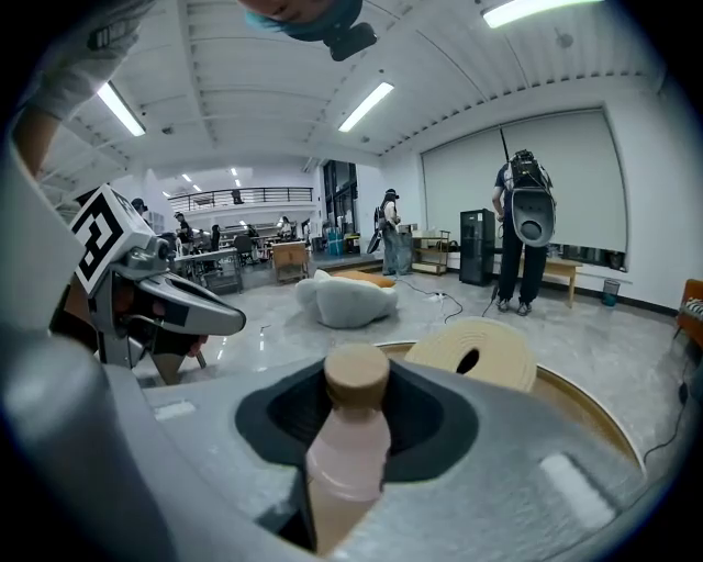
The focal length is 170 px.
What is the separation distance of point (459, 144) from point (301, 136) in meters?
3.312

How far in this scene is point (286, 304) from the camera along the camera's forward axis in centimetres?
208.4

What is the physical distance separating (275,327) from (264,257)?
4.907m

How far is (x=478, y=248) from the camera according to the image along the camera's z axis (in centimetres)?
207.5

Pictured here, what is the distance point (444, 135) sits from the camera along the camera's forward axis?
2.509 m

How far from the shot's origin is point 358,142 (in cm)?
330.6

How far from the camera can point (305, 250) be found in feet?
10.739

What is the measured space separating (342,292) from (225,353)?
1.079 metres

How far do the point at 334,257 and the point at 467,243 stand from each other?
3727 millimetres

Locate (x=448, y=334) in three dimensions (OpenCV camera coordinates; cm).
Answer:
(15.7, 9.6, 24.4)

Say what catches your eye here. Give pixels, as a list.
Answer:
- pale pink bottle [347, 446]

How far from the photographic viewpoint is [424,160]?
329.1 cm

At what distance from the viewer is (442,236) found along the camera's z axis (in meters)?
2.984

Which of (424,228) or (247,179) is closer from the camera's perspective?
(424,228)

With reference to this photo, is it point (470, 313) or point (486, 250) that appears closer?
point (470, 313)

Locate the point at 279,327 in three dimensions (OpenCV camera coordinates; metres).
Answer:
(-0.723, 0.493, 1.477)

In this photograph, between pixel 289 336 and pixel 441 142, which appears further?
pixel 441 142

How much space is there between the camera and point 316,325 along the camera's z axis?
58.39 inches
